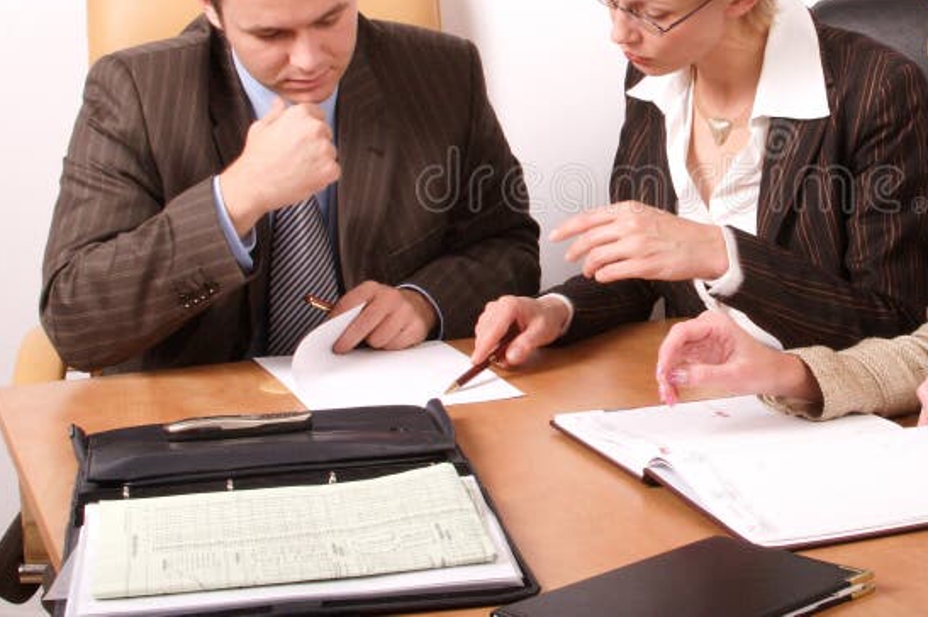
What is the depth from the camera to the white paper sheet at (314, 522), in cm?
112.4
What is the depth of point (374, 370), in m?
1.684
